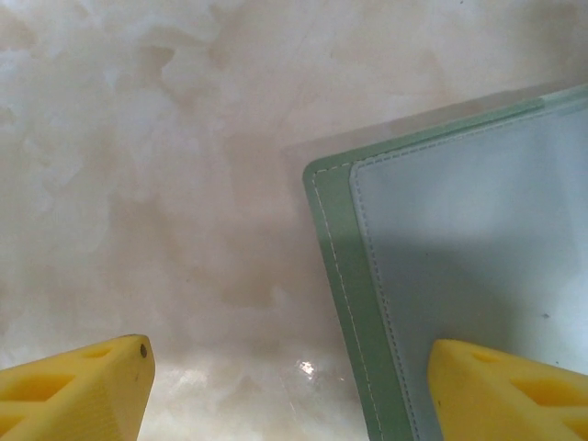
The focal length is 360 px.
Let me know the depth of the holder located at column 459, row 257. Somewhere near 3.6 inches.
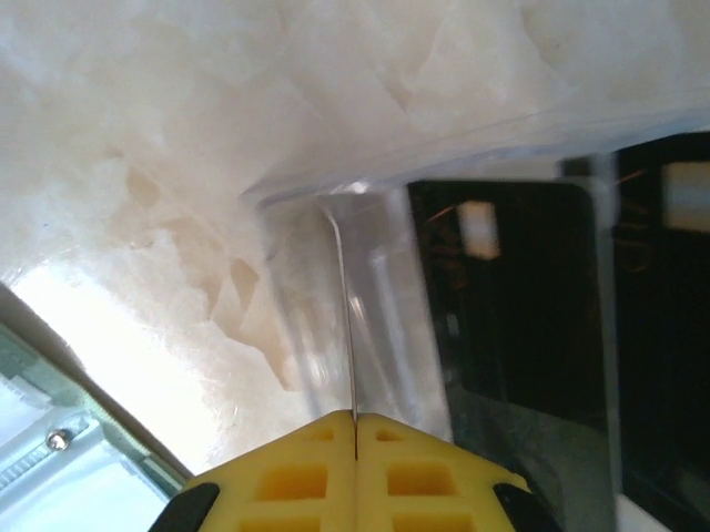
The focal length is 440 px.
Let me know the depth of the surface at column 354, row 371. Somewhere near 5.7 inches.
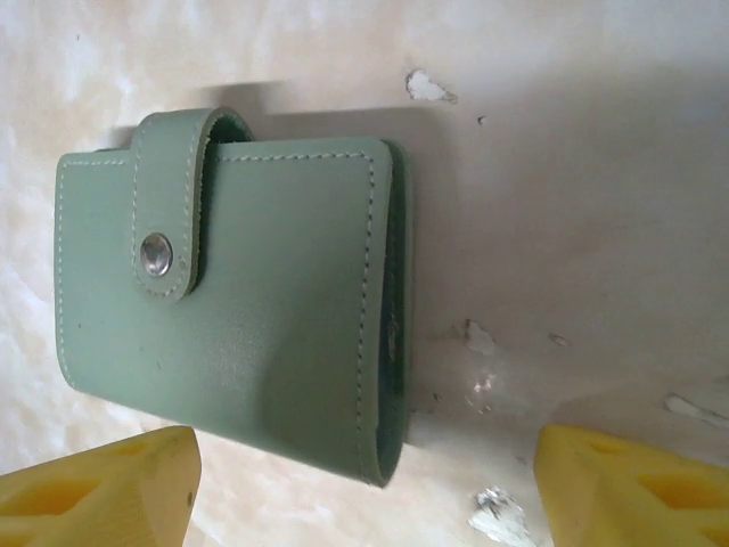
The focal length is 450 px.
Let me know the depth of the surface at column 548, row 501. Somewhere near 3.5 inches.
